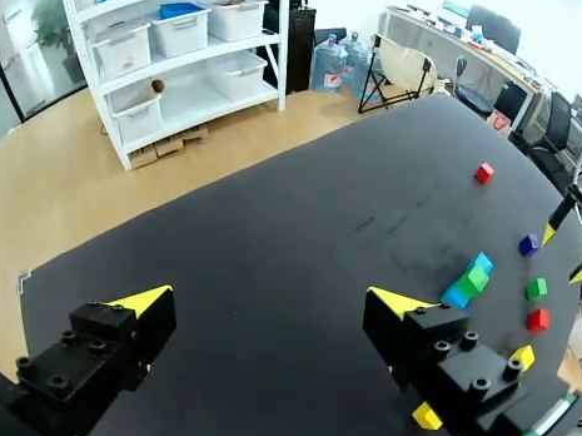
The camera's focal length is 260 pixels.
pixel [137, 125] depth estimate (meters) = 1.21
pixel [91, 223] depth estimate (meters) = 1.10
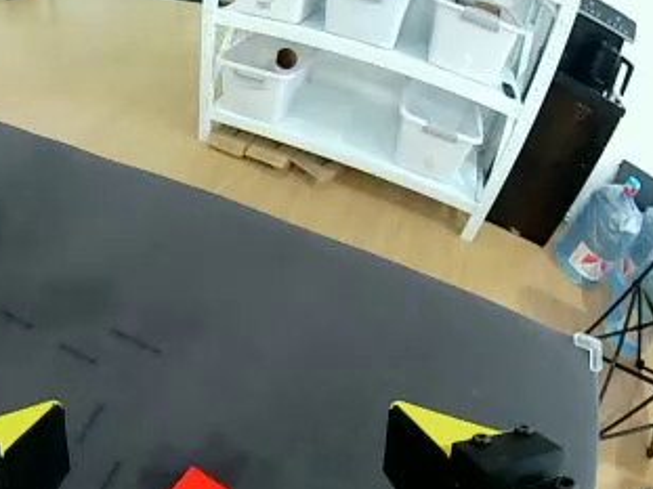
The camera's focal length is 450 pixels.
pixel [59, 38] depth estimate (meters) = 2.20
pixel [305, 439] depth estimate (meters) = 0.29
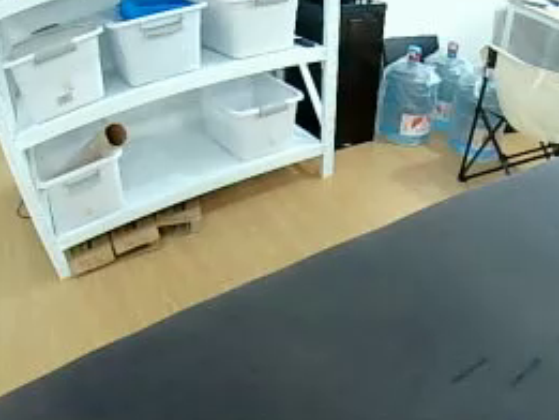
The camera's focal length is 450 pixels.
pixel [99, 307] depth estimate (meters) = 1.35
pixel [37, 196] depth estimate (meters) = 1.29
